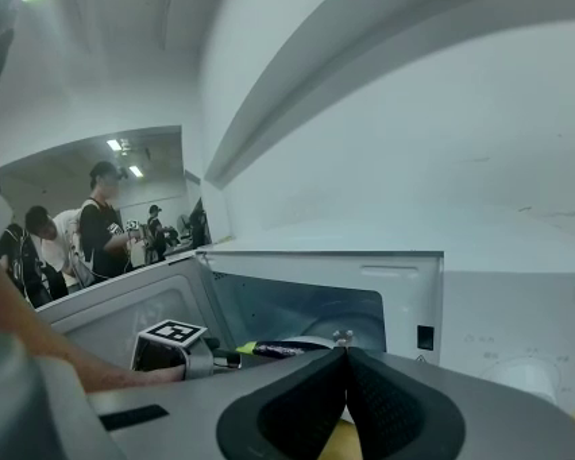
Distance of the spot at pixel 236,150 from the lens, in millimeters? 1440 millimeters.
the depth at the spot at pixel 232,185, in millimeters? 1767 millimeters.
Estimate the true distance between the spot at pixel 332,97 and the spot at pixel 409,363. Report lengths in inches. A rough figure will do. 27 inches.
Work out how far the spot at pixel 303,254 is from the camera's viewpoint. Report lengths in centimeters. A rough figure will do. 17 centimeters.
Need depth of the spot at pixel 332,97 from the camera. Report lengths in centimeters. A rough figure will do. 57 centimeters.
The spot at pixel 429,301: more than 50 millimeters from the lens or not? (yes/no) Yes.
